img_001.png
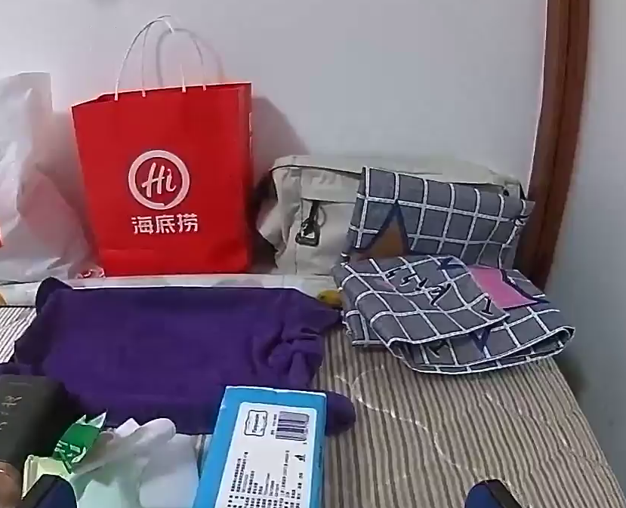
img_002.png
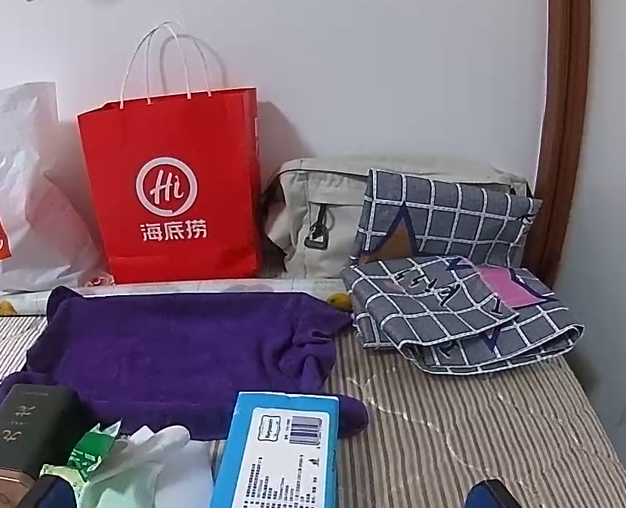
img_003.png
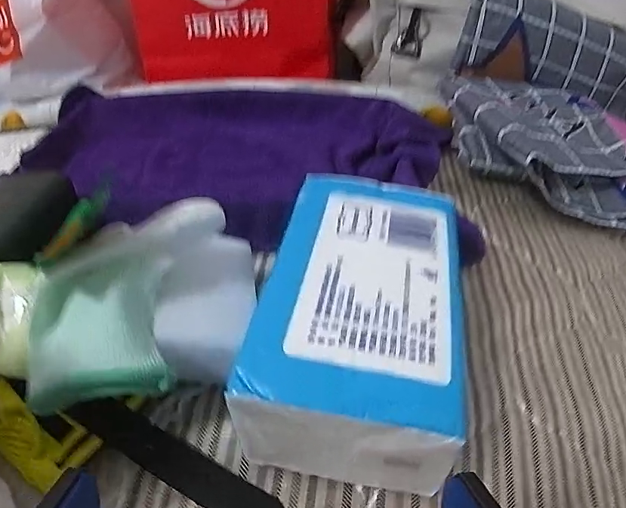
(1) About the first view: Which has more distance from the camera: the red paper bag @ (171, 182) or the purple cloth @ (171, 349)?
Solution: the red paper bag
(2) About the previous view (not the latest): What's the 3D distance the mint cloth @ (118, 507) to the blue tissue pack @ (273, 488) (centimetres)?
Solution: approximately 11.4 cm
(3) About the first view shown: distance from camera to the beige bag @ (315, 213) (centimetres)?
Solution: approximately 64.2 cm
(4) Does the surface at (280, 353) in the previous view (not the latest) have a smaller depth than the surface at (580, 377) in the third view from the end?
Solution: yes
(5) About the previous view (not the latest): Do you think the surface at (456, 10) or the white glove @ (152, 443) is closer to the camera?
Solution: the white glove @ (152, 443)
